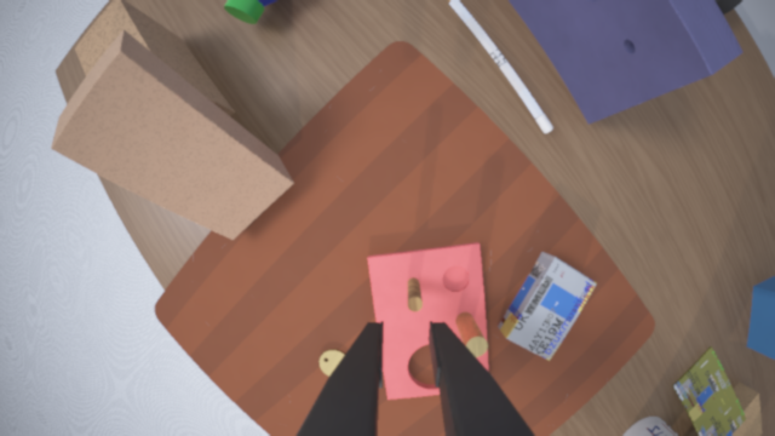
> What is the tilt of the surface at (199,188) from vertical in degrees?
30°.
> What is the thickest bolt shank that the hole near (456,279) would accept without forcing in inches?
0.8 inches.
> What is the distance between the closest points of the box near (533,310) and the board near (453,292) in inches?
0.4 inches.
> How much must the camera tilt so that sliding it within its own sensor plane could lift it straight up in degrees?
86°.
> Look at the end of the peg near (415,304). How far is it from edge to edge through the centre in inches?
0.4 inches.
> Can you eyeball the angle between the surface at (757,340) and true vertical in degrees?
0°.
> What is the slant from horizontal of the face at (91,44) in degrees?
0°.
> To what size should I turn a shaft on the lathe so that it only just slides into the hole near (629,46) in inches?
0.4 inches.
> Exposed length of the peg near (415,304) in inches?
2.1 inches.
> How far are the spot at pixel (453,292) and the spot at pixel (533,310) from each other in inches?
2.4 inches.
